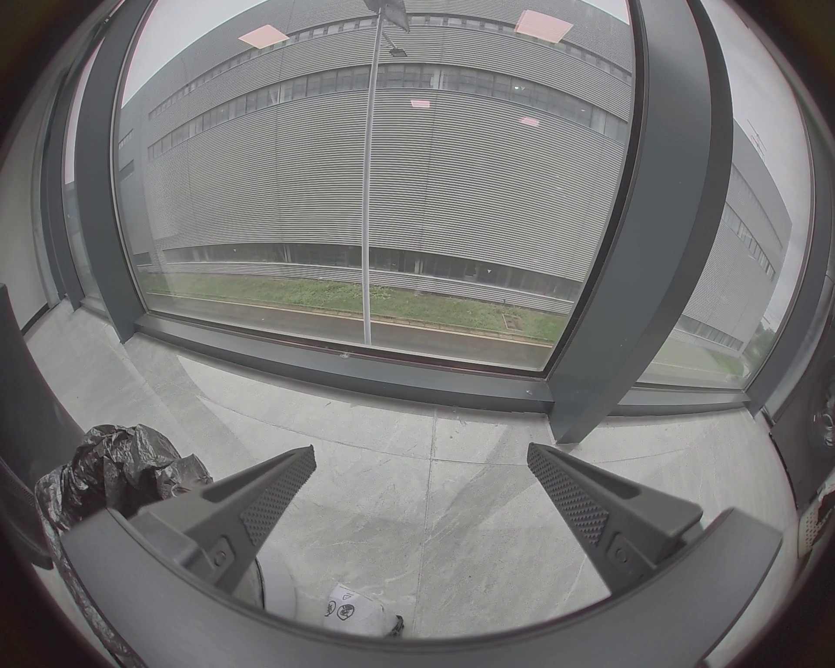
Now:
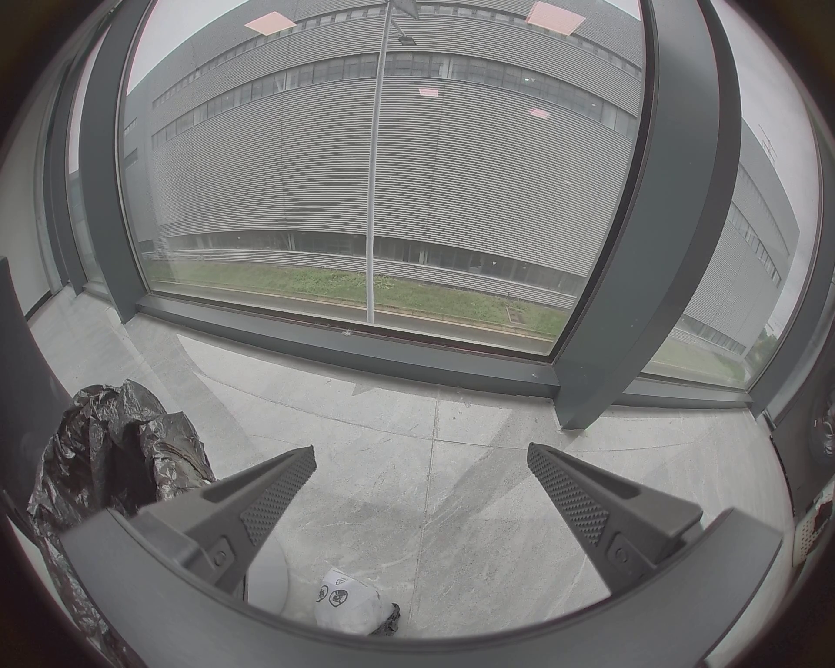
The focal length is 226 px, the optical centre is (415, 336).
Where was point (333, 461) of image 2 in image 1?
[335, 482]
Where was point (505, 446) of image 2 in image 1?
[501, 463]
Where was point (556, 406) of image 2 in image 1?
[551, 421]
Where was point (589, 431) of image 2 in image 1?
[584, 444]
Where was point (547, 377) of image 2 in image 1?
[541, 393]
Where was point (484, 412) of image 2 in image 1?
[480, 430]
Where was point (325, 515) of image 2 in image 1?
[329, 535]
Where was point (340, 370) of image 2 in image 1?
[339, 392]
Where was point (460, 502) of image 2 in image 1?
[458, 519]
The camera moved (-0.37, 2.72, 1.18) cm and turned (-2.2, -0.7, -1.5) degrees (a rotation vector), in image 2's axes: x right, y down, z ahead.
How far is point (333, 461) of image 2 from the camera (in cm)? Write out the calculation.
In image 1: (335, 482)
Lens distortion: too large to triangulate
Depth ≈ 31.9 cm
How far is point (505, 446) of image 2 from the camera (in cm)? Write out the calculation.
In image 1: (501, 463)
Lens distortion: too large to triangulate
Depth ≈ 36.0 cm
